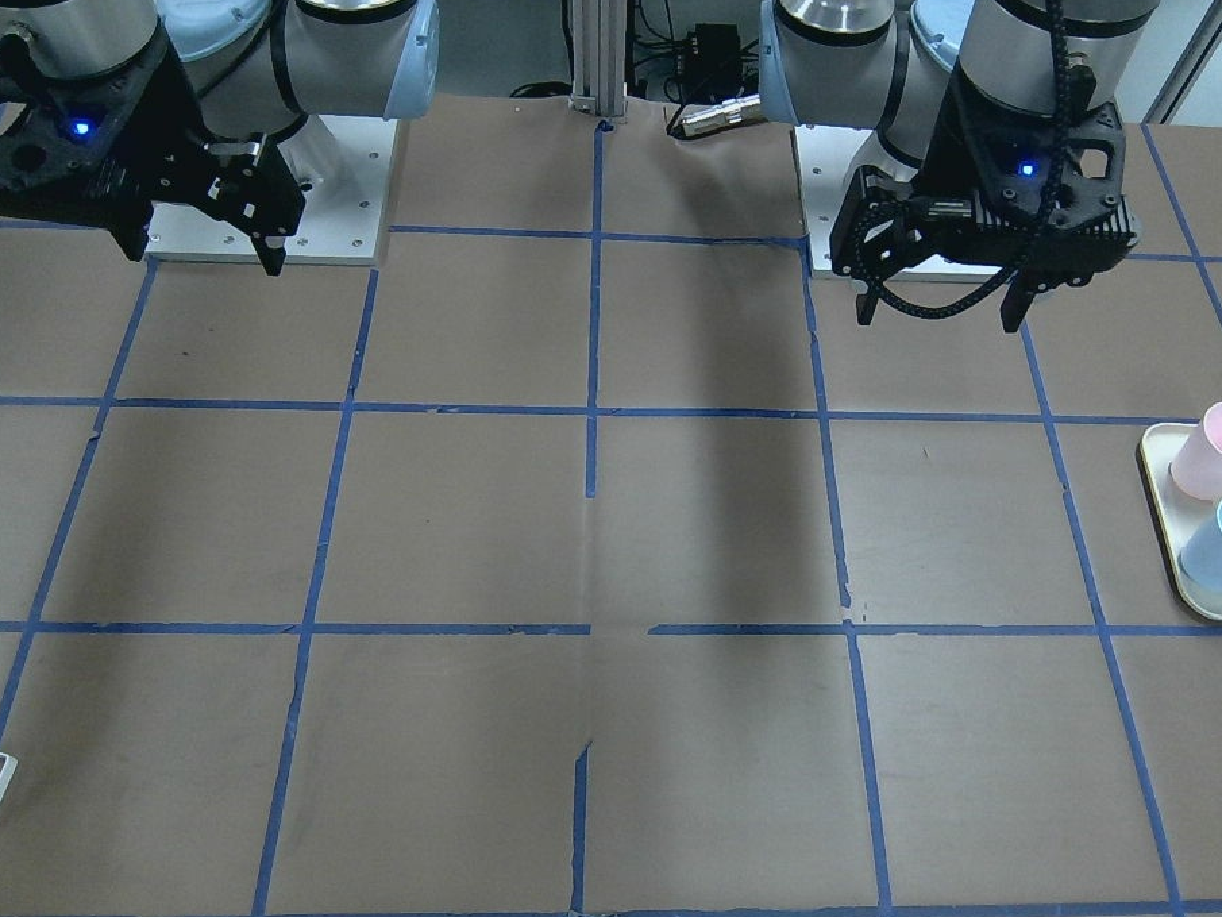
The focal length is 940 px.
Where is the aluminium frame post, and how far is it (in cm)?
(597, 23), 108.9 cm
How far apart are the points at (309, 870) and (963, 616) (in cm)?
60.1
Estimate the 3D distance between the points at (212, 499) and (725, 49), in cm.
180.4
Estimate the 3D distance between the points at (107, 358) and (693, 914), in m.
0.802
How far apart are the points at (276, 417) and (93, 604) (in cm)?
23.6
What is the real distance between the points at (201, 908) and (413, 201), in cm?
76.3
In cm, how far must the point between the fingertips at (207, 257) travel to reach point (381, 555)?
33.6
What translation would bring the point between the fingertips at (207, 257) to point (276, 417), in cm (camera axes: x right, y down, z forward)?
-8.7, 8.2, 32.1
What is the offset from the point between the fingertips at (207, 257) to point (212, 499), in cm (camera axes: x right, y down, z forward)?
-12.9, 16.3, 27.6
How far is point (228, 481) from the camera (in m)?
0.910
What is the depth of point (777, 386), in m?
0.995
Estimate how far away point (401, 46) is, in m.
0.908
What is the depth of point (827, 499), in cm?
93.4
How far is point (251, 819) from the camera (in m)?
0.759
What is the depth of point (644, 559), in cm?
89.1
